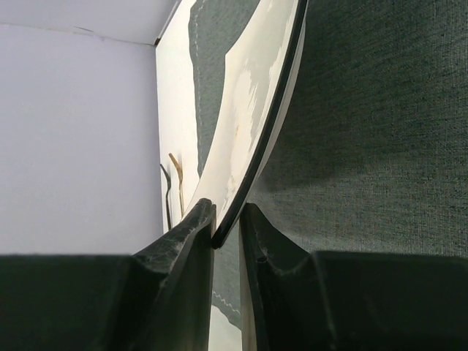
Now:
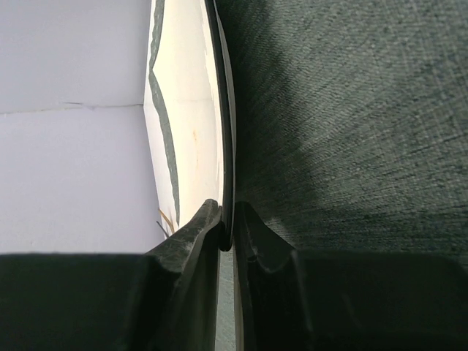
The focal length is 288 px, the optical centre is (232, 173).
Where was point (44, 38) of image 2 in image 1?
out of view
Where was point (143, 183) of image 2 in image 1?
[145, 125]
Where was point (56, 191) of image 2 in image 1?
[58, 119]
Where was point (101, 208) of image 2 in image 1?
[102, 143]
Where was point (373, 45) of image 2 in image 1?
out of view
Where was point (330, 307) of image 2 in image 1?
on the gripper
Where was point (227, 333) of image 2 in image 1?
hidden
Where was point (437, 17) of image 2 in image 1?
out of view
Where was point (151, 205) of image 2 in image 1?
[150, 148]
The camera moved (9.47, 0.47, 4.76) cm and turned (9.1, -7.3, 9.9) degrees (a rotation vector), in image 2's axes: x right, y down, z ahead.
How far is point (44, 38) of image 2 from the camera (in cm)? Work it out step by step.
Match in image 1: out of view, so can't triangulate
Depth by eye ≈ 49.8 cm
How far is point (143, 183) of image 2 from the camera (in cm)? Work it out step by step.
Match in image 1: (145, 125)
Lens distortion: small
With the camera's turn undone = (145, 125) rotated by (-9.1, 7.3, -9.9) degrees = (182, 184)
Disparity in x = 182 - 143 = 39 px
Pixels from centre = 182 - 232 = -50 px
Depth = (focal length · move right - pixels from centre · move ahead) / disparity = (288 · 9.47 - (-50) · 4.76) / 39 = (2727.36 - (-238)) / 39 = 2965.36 / 39 = 76.0 cm
